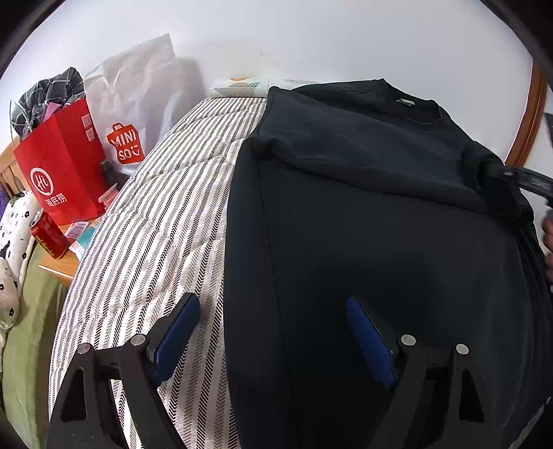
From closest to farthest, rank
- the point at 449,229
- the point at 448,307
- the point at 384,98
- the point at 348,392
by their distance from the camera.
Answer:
the point at 348,392, the point at 448,307, the point at 449,229, the point at 384,98

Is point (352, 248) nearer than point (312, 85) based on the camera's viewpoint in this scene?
Yes

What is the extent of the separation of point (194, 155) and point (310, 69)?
0.323 metres

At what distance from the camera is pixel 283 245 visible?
13.4 cm

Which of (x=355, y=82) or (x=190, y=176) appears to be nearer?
(x=190, y=176)

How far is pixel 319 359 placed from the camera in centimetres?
9.6

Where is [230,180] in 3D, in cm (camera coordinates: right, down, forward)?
(-3.9, -5.2, 18.3)

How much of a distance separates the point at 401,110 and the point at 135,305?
50.1cm

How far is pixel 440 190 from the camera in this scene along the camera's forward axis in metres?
0.162

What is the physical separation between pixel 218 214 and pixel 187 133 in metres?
0.168

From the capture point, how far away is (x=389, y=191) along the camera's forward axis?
0.541 ft

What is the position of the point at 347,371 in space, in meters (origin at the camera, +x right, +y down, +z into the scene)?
(0.039, 0.070, 0.092)

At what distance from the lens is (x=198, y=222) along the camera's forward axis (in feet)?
0.496

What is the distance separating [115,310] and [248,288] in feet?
0.295

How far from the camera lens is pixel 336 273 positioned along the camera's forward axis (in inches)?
4.87

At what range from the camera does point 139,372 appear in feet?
0.168

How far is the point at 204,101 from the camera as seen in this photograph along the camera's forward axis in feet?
1.126

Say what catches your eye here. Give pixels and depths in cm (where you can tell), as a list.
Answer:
- striped grey-and-white quilted bed (166, 221): 15.0 cm
- red drink can (48, 238)
- black long-sleeved knit sweatshirt (380, 241): 13.7 cm
- red paper bag (62, 169)
- white bag (135, 114): 28.2 cm
